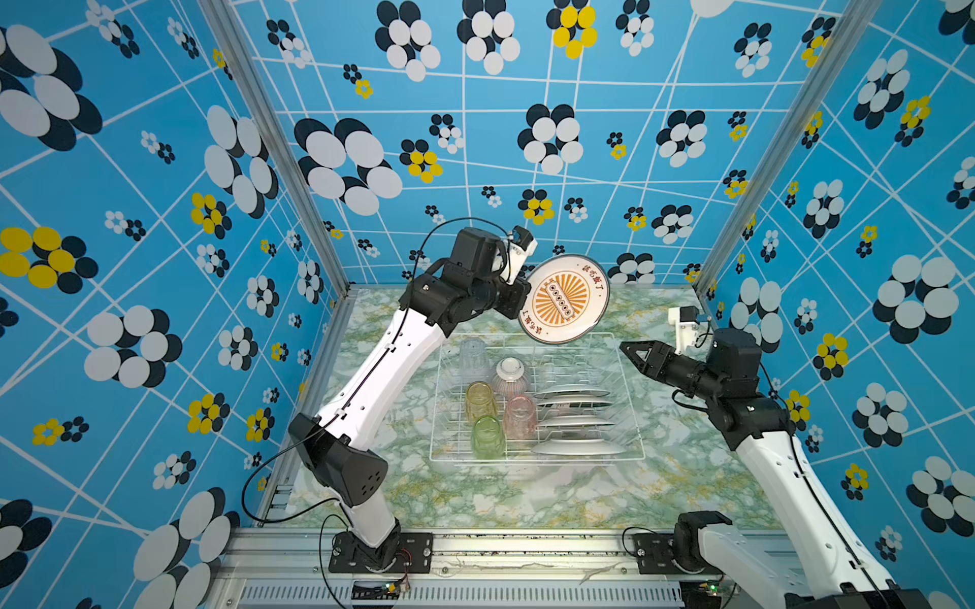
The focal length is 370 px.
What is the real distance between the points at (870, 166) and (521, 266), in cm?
68.5
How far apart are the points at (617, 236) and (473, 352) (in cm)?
57.6
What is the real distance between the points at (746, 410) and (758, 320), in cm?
59.7
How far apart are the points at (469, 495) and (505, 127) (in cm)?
85.3
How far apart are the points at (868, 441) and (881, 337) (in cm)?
19.9
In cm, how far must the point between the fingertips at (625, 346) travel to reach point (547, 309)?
17.2
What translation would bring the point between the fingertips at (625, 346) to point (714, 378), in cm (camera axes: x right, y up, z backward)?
9.4, -4.0, 14.2
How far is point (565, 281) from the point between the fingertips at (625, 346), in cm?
17.7
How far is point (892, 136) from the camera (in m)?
0.65
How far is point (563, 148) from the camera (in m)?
0.92
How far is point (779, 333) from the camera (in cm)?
92.1
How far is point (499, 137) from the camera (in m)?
0.91
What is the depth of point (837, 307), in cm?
76.0
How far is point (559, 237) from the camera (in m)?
1.13
